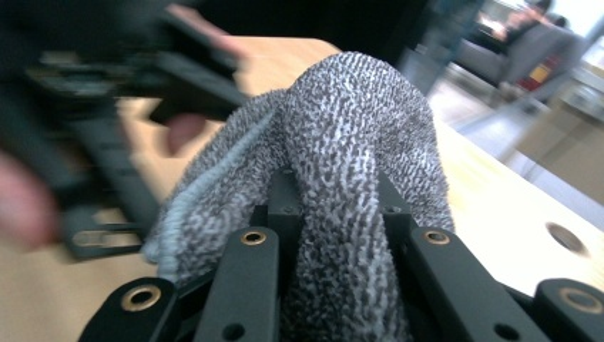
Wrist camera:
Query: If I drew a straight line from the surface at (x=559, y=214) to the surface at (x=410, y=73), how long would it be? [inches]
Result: About 63.3 in
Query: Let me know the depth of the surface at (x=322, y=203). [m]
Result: About 0.076 m
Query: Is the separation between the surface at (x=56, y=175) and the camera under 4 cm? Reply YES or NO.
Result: NO
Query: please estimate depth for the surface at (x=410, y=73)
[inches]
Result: About 73.2 in
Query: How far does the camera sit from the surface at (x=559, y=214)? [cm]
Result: About 41.8 cm
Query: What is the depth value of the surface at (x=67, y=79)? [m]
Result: About 0.092 m
